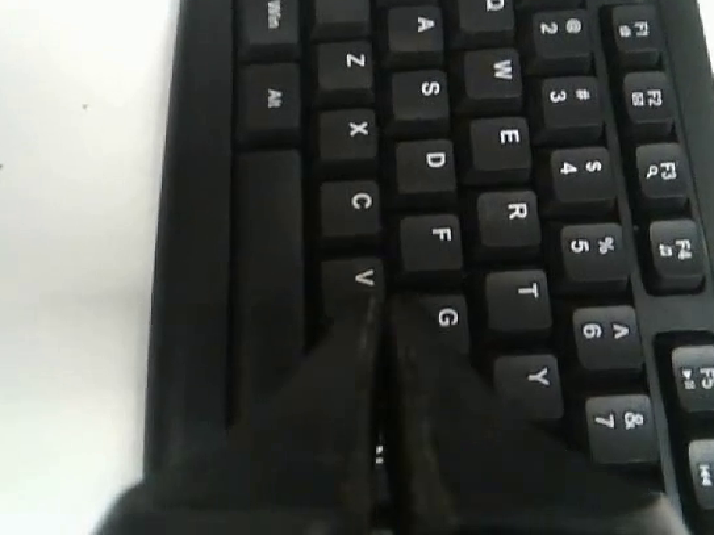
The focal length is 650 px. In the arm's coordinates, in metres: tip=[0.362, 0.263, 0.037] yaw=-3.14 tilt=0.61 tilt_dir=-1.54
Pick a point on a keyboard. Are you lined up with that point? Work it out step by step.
Keyboard: at (445, 104)
Going straight down, the gripper lands at: (382, 371)
Gap right in the picture ~ 0.015 m
Gap up in the picture ~ 0.065 m
Picture right, in the arm's axes = (cos(yaw), sin(yaw)) = (cos(-3.14), sin(-3.14)) = (-1.000, -0.002)
Picture up, in the arm's axes = (-sin(yaw), cos(yaw)) = (0.002, -1.000)
Move = gap right * picture right + gap up * picture up = 0.015 * (-1.000, -0.002) + 0.065 * (0.002, -1.000) = (-0.015, -0.065) m
New position = tip + move = (0.362, 0.263) + (-0.015, -0.065) = (0.347, 0.198) m
Distance to move = sqrt((-0.015)**2 + (-0.065)**2) = 0.067 m
Lined up (within 0.02 m)? 0.067 >= 0.02, so no
